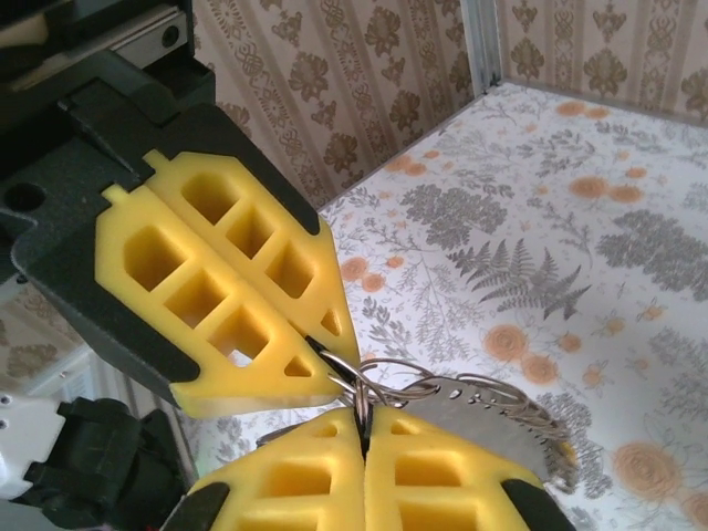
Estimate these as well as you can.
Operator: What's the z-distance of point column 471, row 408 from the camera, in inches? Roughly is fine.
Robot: ~5 in
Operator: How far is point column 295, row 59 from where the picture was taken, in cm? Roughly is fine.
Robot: ~62 cm
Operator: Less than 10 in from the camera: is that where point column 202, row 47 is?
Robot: No
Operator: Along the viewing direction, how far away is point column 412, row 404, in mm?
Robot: ~120 mm
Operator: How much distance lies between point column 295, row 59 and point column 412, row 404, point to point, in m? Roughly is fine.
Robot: ~0.61 m
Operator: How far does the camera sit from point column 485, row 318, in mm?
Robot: ~450 mm
